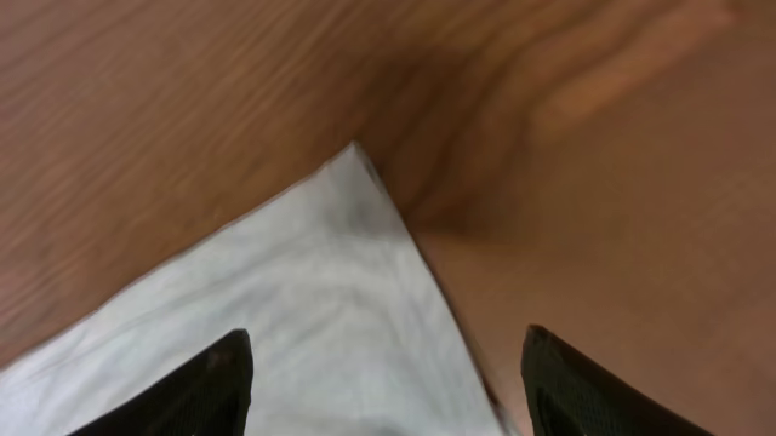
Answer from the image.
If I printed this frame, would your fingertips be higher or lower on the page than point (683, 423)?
In the frame, the fingertips appear higher than point (683, 423).
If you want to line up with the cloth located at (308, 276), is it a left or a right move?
Looks like left.
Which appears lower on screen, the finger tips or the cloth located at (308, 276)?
The finger tips are lower in the frame.
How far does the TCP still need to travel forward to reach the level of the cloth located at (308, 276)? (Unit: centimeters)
Approximately 8.9 centimeters.
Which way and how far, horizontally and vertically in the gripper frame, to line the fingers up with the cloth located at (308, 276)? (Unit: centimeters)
Go 3.7 centimeters to the left and 3.4 centimeters down.
